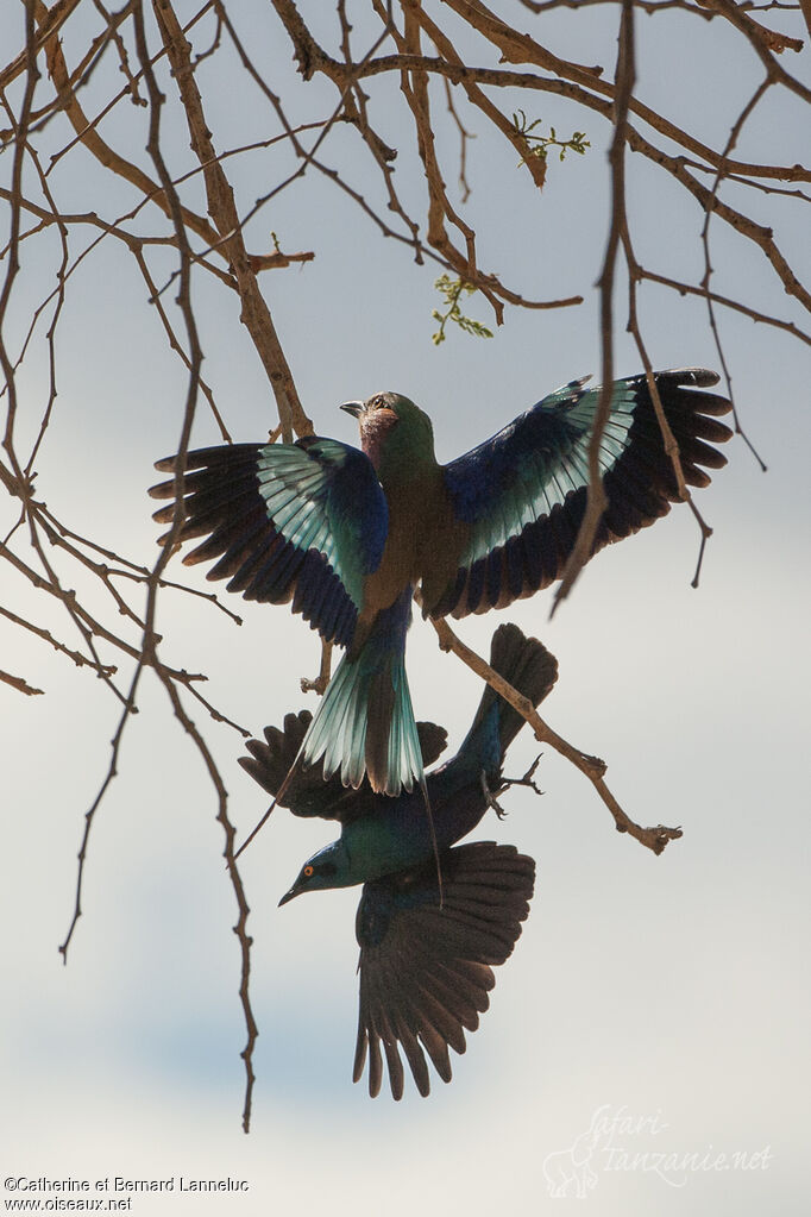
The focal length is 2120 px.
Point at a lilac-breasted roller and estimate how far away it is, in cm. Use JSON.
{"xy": [427, 534], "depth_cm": 157.2}
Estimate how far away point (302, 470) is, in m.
1.56
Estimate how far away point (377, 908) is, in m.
1.59
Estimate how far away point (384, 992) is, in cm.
160.2
